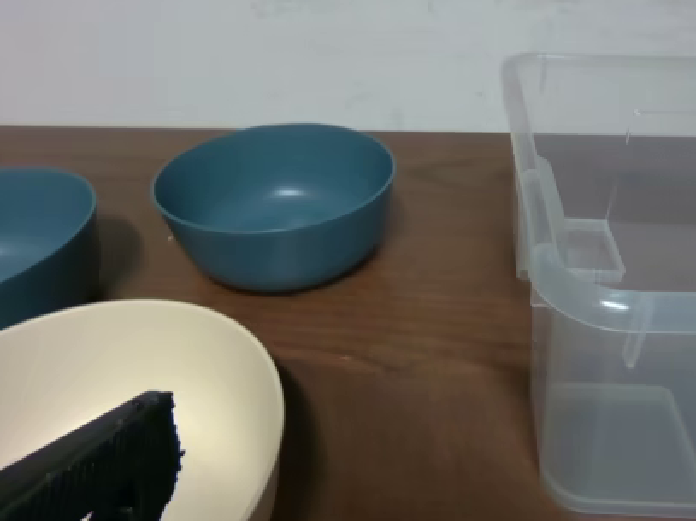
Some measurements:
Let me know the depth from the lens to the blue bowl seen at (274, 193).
46.9 centimetres
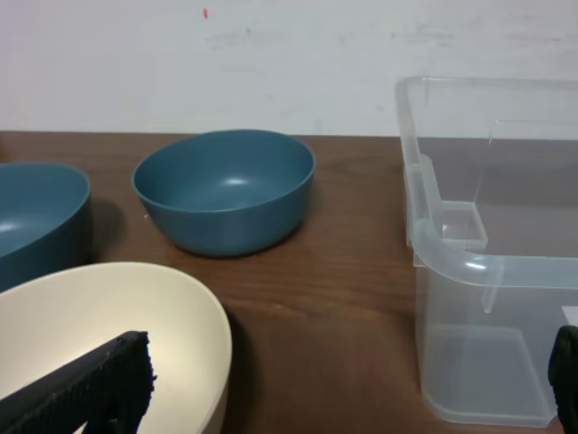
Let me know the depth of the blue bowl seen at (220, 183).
46.8 centimetres
